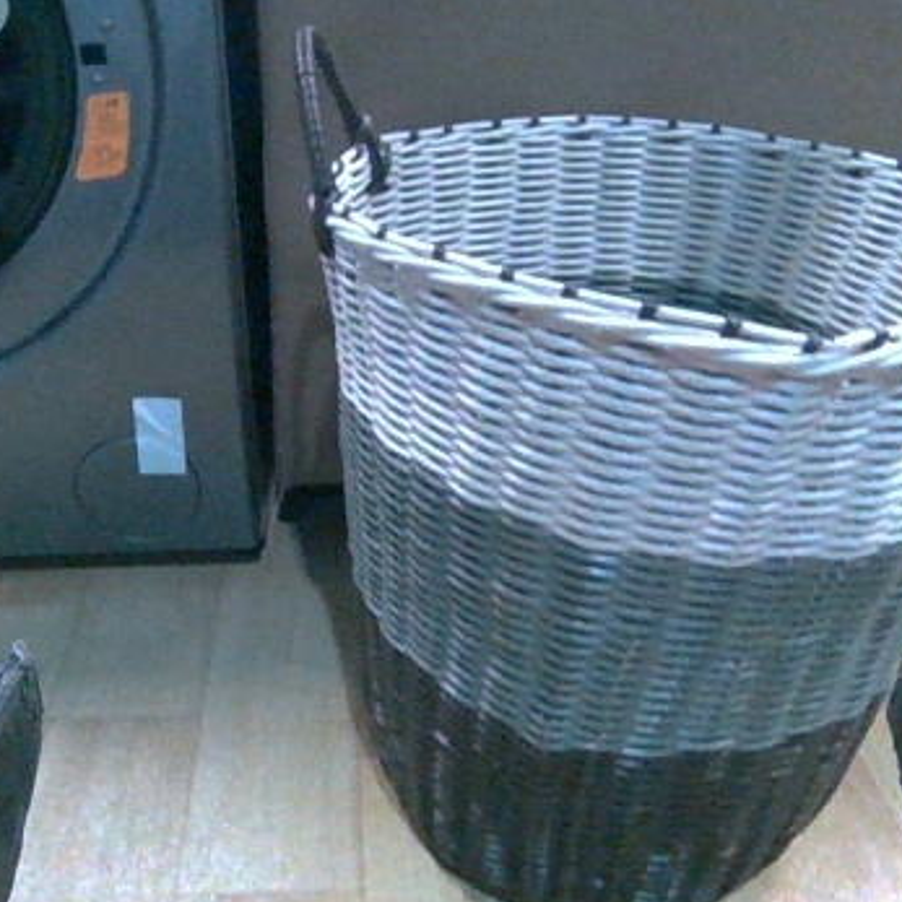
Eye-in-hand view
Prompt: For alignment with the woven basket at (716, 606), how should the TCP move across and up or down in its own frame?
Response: Right by 16.1 centimetres and down by 24.3 centimetres

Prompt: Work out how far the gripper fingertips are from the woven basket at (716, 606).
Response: Roughly 42.7 centimetres

